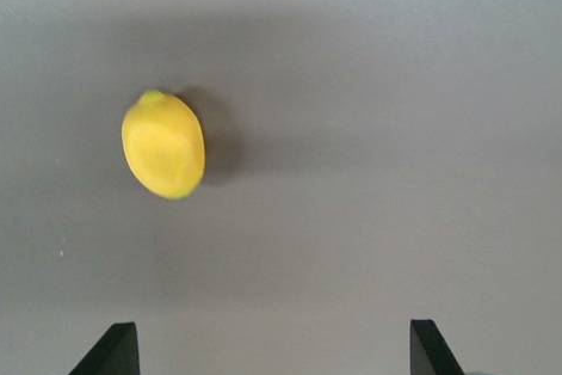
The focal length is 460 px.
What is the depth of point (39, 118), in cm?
41.3
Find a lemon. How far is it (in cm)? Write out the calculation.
Location: (162, 137)
Edge pixels: (163, 93), (163, 196)
Size in the image = 196 - 93 = 103 px
True size ≈ 8.4 cm
Depth = focal length * true size / size in the image = 460 * 8.4 / 103 = 37.5 cm
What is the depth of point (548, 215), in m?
0.43
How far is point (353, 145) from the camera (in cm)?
41.2
